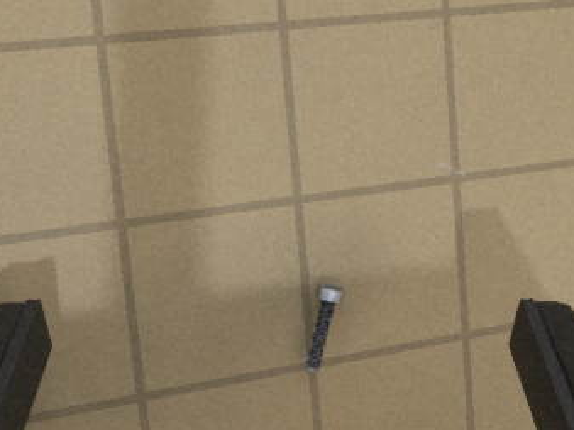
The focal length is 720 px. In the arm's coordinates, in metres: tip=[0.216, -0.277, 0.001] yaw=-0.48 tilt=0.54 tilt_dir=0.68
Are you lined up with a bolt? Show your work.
Bolt: pixel (322, 322)
Where the gripper would land: (257, 287)
Error right in the image: about 0.013 m
Error up in the image: about -0.007 m
Image right, in the arm's axes = (cos(yaw), sin(yaw)) = (cos(-0.48), sin(-0.48)) = (0.887, -0.462)
Image up, in the arm's axes = (-sin(yaw), cos(yaw)) = (0.462, 0.887)
Move = error right * image right + error up * image up = 0.013 * (0.887, -0.462) + (-0.007) * (0.462, 0.887) = (0.008, -0.012) m
Target = tip + move = (0.216, -0.277) + (0.008, -0.012) = (0.224, -0.289) m
Distance to move = sqrt(0.008^2 + (-0.012)^2) = 0.014 m
Lined up (within 0.02 m)? 0.014 < 0.02, so yes
